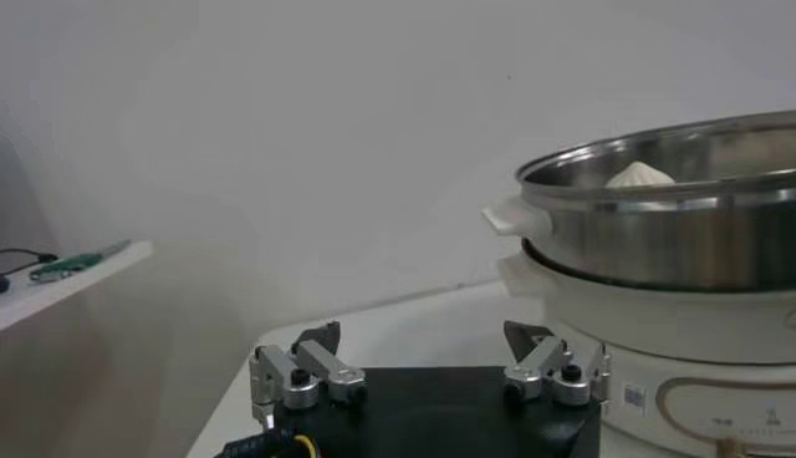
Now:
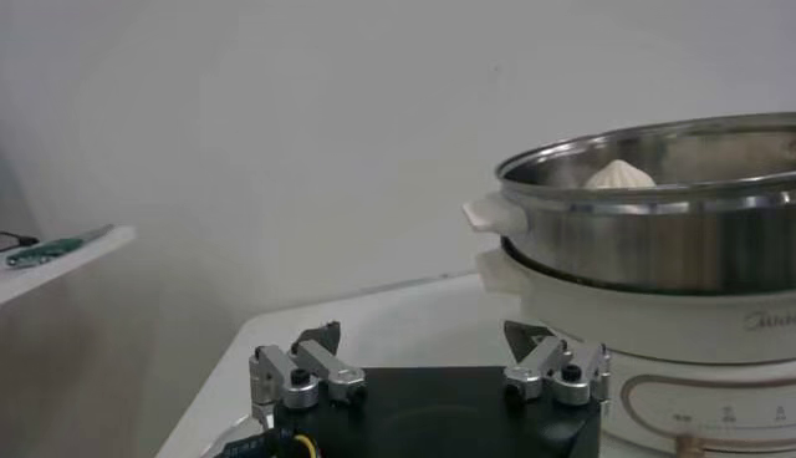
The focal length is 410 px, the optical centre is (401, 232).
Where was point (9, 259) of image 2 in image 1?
[32, 274]
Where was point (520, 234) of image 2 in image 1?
[544, 237]
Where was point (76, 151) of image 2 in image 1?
[97, 167]
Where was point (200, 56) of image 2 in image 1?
[217, 72]
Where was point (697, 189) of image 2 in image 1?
[725, 184]
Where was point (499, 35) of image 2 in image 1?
[510, 43]
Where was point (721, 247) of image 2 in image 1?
[756, 241]
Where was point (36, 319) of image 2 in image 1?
[57, 334]
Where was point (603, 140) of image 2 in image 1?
[623, 142]
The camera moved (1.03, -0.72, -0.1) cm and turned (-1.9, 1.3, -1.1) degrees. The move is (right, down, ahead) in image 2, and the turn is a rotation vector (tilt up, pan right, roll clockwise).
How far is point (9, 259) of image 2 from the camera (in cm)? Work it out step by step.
Match in image 1: (32, 274)
Lens distortion: small
Without the rotation = (32, 274) rotated by (1.9, -1.3, 1.1) degrees = (15, 254)
Parallax in x = 15 - 9 = 6 px, too small to triangulate
Estimated depth ≈ 46.3 cm
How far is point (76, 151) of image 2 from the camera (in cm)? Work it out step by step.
Match in image 1: (97, 167)
Lens distortion: small
Without the rotation = (97, 167) rotated by (1.9, -1.3, 1.1) degrees = (82, 146)
Parallax in x = 82 - 76 = 6 px, too small to triangulate
Estimated depth ≈ 63.7 cm
